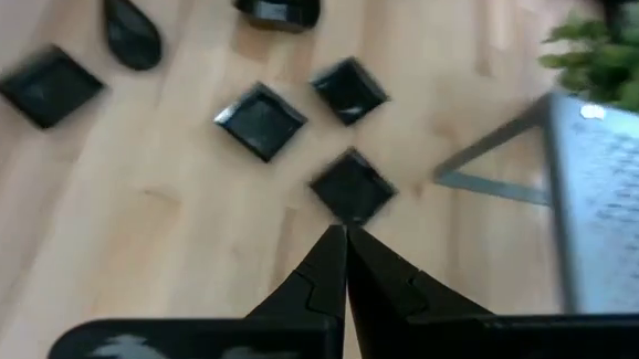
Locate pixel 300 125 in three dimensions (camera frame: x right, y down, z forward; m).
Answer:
(-0.018, -0.051, 0.341)

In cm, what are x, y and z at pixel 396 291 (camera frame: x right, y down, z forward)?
(1.4, 2.1, 6.7)

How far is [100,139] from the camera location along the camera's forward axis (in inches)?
12.09

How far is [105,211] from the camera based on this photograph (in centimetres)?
28.9

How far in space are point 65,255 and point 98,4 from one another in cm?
24.2

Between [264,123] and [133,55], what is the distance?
13.6 centimetres

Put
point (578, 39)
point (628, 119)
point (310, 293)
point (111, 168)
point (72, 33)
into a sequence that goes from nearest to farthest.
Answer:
point (310, 293), point (628, 119), point (111, 168), point (72, 33), point (578, 39)

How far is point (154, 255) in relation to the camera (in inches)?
11.28

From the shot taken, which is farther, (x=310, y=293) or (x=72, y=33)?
(x=72, y=33)

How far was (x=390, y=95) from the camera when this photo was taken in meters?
0.392

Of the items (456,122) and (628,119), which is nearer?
(628,119)

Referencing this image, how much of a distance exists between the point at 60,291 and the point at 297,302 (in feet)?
0.932

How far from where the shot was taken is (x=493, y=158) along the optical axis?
396 millimetres

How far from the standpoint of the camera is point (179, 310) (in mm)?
278

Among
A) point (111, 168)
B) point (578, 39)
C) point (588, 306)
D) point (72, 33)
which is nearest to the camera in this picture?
point (588, 306)

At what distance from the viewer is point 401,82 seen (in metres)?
0.401

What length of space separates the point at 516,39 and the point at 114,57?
472 mm

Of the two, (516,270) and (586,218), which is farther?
(516,270)

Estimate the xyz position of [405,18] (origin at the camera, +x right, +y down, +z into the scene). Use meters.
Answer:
(0.103, -0.194, 0.435)

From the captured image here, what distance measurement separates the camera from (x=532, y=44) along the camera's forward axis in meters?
0.472

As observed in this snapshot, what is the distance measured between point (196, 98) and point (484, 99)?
1.048 ft

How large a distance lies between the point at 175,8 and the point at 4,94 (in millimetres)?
170

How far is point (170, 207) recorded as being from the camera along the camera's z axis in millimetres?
302
